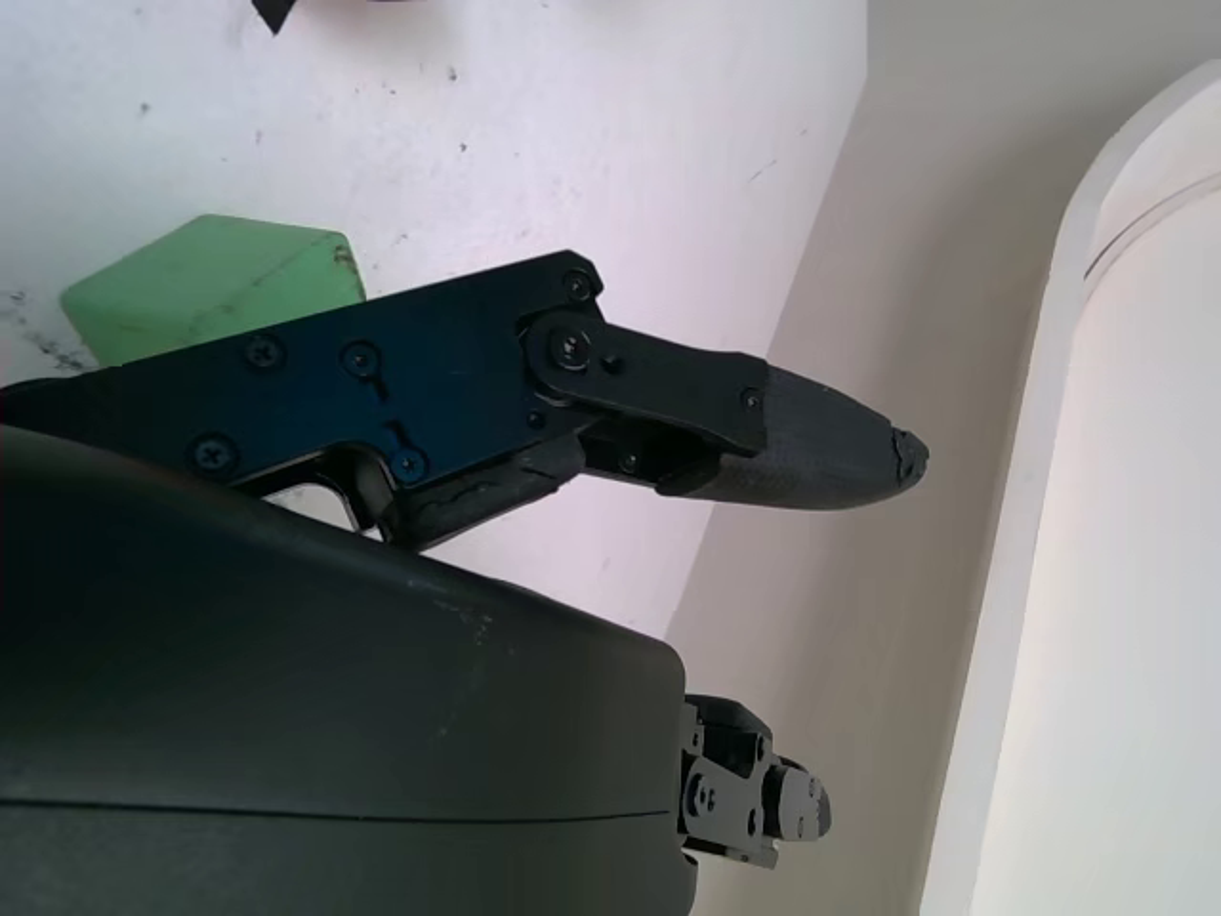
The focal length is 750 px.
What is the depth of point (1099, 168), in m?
0.887
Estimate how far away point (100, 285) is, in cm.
17.9
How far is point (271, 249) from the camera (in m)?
0.184
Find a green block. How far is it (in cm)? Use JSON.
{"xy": [226, 275], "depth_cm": 17.5}
